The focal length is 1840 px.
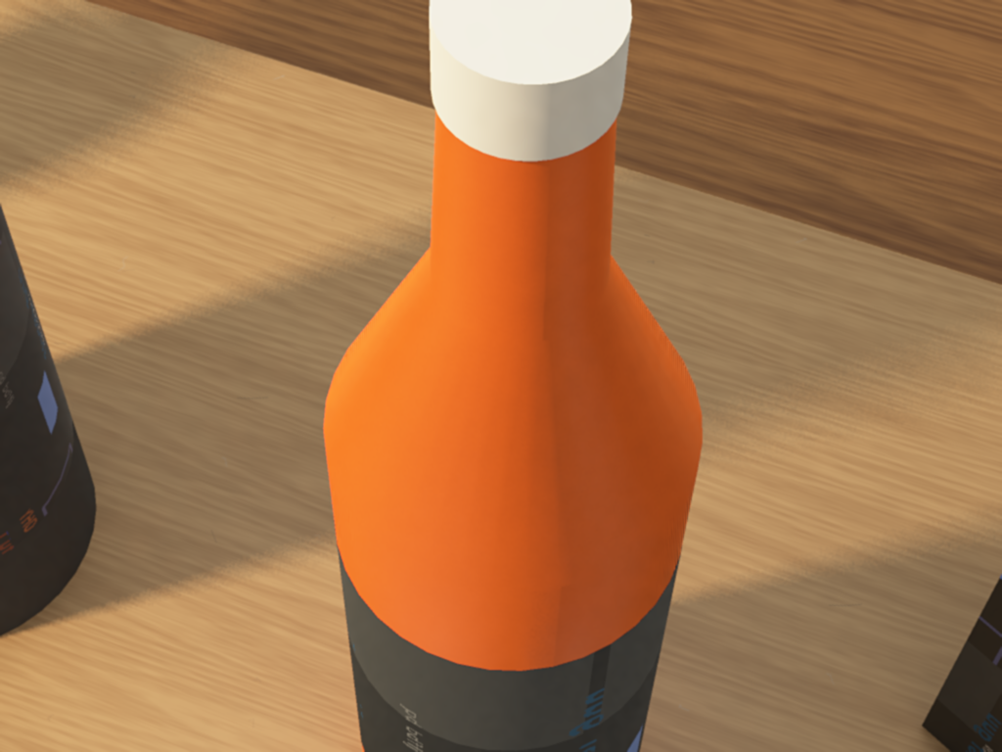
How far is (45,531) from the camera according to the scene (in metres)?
0.525

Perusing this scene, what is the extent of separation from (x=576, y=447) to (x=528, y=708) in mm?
86

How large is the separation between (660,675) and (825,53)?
4.532ft

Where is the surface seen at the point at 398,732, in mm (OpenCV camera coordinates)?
(-24, 83, 429)

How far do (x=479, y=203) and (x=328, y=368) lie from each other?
31.3 cm

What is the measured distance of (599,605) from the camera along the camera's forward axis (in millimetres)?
362

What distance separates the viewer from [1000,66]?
1.824 metres

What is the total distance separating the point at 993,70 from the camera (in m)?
1.820

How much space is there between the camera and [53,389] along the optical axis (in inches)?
19.98

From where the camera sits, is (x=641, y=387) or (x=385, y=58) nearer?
(x=641, y=387)

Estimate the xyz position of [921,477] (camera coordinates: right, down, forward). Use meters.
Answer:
(0.132, 0.032, 0.579)

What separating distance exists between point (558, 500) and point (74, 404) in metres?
0.292

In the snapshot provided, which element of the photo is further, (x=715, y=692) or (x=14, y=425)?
(x=715, y=692)

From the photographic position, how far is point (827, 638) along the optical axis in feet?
1.795

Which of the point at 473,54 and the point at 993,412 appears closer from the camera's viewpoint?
the point at 473,54

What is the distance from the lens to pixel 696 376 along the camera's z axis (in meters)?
0.598

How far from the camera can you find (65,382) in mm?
593

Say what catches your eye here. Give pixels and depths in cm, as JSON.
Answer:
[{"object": "bottle", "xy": [513, 417], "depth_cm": 32.5}]
